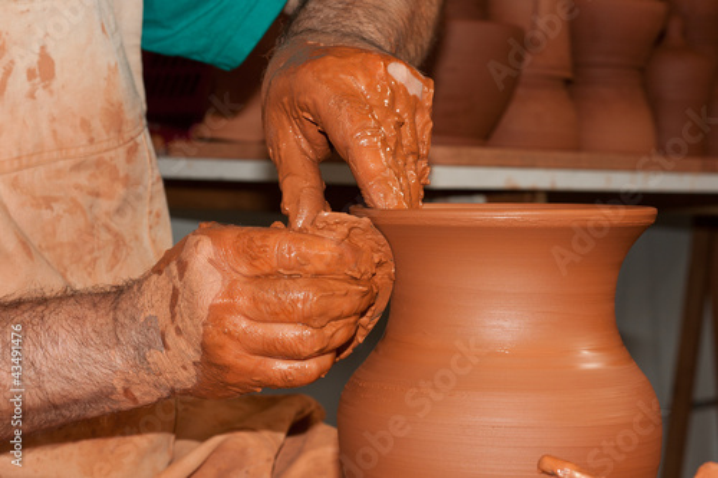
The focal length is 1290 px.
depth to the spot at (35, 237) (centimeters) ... 96
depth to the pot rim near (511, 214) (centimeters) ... 76
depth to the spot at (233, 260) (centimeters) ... 75
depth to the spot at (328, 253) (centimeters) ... 75
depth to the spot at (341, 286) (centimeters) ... 75
